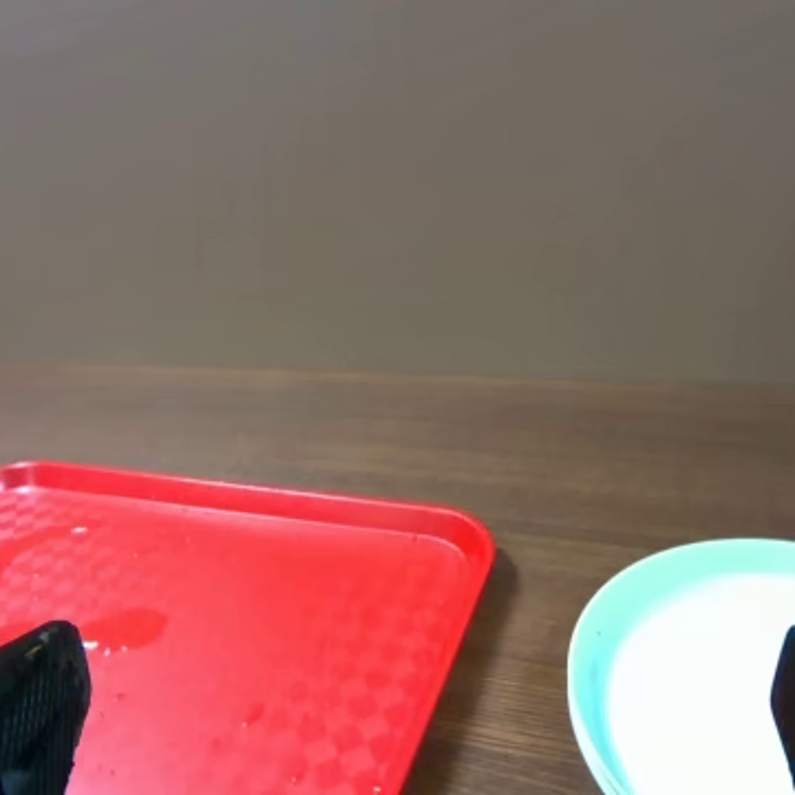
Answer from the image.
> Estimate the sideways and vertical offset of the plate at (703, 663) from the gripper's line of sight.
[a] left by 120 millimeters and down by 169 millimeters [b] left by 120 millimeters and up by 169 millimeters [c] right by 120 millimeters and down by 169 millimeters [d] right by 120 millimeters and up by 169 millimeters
[c] right by 120 millimeters and down by 169 millimeters
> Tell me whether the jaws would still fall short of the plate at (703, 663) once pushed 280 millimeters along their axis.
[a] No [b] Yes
[a] No
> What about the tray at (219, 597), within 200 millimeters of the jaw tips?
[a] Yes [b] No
[b] No
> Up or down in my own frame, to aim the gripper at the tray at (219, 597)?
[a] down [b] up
[a] down
